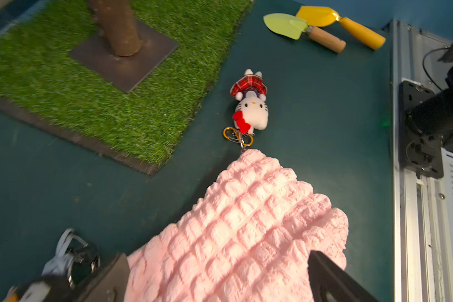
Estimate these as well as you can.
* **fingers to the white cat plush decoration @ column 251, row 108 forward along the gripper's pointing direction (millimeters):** 229
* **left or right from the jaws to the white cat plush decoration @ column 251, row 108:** right
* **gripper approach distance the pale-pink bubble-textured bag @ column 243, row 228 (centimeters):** 8.3
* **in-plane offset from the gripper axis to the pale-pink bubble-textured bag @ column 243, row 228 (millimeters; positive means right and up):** [28, -81]
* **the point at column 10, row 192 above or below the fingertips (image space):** above
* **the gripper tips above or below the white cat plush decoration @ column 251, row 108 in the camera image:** below
